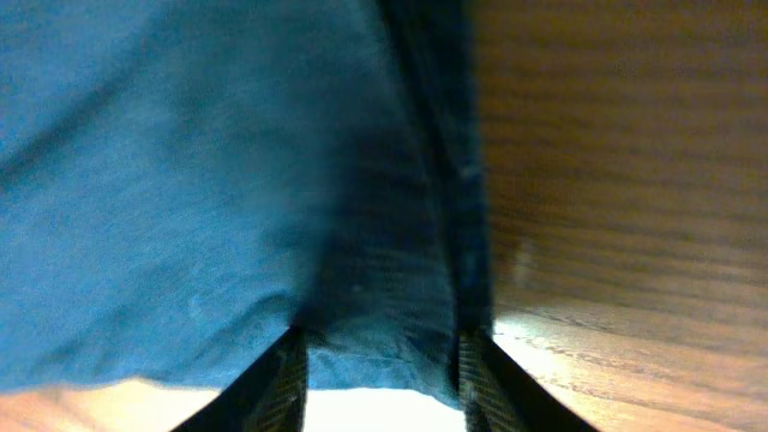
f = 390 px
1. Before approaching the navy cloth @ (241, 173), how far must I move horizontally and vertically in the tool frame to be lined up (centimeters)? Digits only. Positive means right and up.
-3.7, 3.8
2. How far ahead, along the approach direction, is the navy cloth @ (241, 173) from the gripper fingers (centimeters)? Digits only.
2.7
